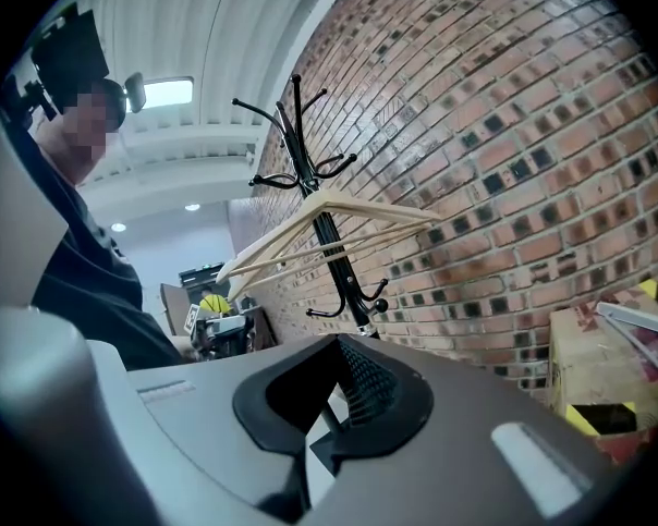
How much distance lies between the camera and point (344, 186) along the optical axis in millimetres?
647

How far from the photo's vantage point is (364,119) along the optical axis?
0.468 metres

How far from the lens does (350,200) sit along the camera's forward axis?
0.316m

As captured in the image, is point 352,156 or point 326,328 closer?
point 352,156

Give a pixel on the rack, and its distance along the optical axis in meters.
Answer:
[343, 282], 0.356 meters

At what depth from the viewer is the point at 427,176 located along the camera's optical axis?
0.381m

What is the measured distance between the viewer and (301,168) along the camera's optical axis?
373 mm

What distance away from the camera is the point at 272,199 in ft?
4.429

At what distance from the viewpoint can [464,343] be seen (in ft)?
1.313

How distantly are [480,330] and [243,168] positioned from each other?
2.368 metres

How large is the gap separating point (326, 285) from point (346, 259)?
2.104ft

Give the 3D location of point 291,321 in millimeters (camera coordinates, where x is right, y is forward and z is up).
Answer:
(-435, 1839, -679)

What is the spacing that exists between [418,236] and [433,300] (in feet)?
0.683

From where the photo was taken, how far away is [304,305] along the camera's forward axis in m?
1.354

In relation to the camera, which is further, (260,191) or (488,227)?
(260,191)

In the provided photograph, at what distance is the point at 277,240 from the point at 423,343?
24.03 inches

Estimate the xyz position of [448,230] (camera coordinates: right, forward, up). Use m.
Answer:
(0.323, 0.381, 0.087)

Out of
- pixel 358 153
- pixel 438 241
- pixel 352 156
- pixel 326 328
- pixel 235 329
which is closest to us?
pixel 235 329
